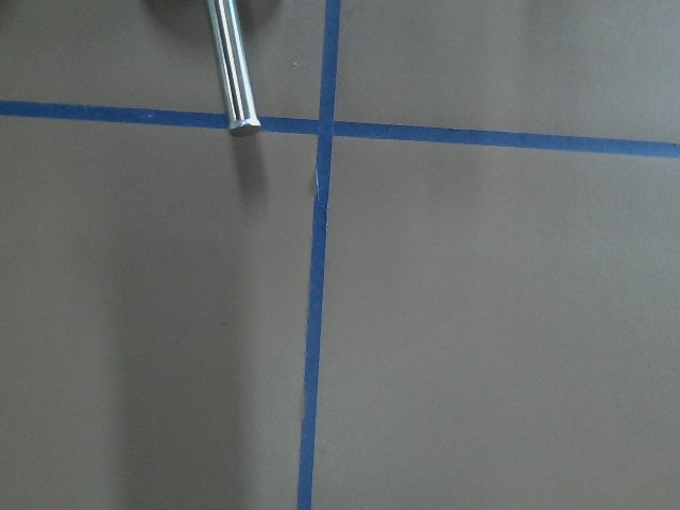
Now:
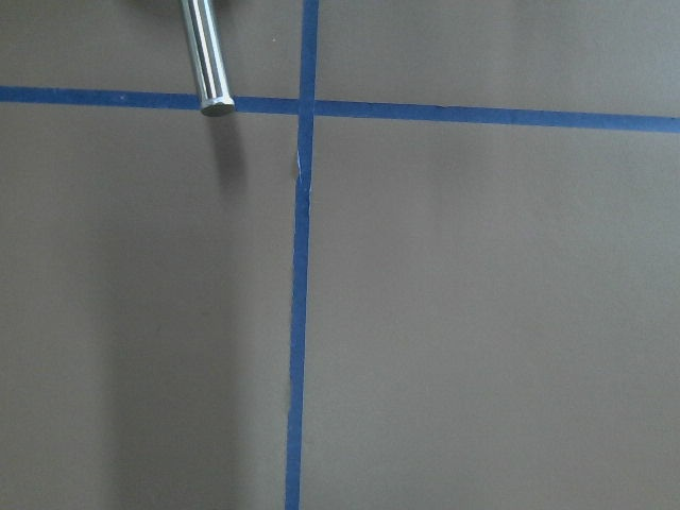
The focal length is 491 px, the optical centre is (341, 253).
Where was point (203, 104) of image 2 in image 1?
[231, 125]
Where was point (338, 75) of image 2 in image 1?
[356, 98]
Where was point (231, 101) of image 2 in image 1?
[257, 122]
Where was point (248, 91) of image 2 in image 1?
[271, 112]
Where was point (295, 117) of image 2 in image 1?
[315, 137]
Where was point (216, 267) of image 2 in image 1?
[235, 279]
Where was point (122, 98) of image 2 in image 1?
[150, 116]
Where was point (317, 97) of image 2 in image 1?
[336, 118]
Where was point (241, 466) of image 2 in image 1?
[255, 473]
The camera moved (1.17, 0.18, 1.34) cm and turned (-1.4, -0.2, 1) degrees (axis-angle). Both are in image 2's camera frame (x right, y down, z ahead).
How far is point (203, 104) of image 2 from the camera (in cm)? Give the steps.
In image 1: (231, 125)
Lens distortion: small
Without the rotation = (231, 125) rotated by (1.4, 0.2, -1) degrees = (230, 114)
Parallax in x = 230 - 203 = 27 px
Pixels from centre = 230 - 341 = -111 px
Depth = (focal length * move right - pixels from centre * move ahead) / parallax = (491 * 1.17 - (-111) * 1.34) / 27 = (574.47 - (-148.74)) / 27 = 723.21 / 27 = 26.8 cm
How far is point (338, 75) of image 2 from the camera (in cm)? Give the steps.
In image 1: (356, 98)
Lens distortion: small
Without the rotation = (356, 98) rotated by (1.4, 0.2, -1) degrees = (355, 84)
Parallax in x = 355 - 338 = 17 px
Pixels from centre = 355 - 341 = 14 px
Depth = (focal length * move right - pixels from centre * move ahead) / parallax = (491 * 1.17 - 14 * 1.34) / 17 = (574.47 - 18.76) / 17 = 555.71 / 17 = 32.7 cm
